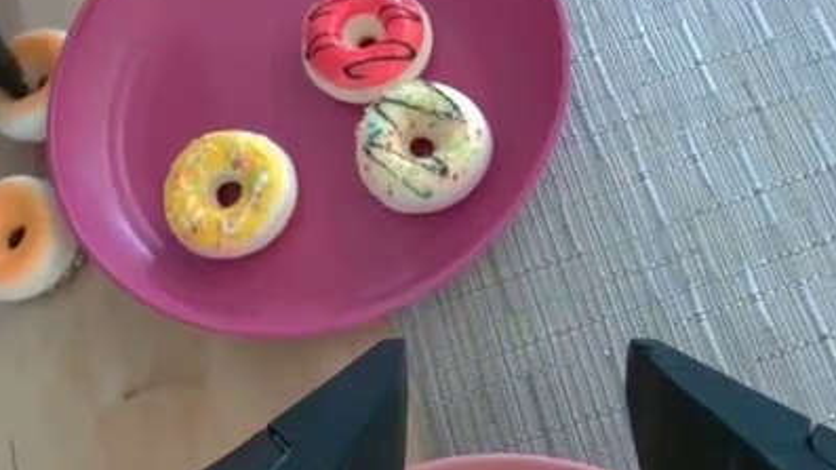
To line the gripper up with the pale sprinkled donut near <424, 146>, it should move 2.7 centimeters to the left and 0.8 centimeters up.
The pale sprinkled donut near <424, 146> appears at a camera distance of 24.8 centimeters.
